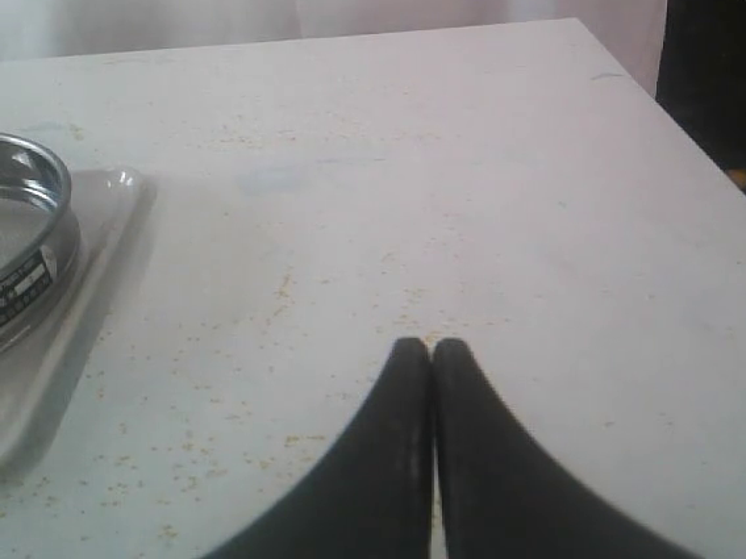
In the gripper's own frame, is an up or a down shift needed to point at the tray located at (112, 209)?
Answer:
Go down.
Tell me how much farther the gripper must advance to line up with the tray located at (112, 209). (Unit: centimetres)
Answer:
Looks like 31.8 cm.
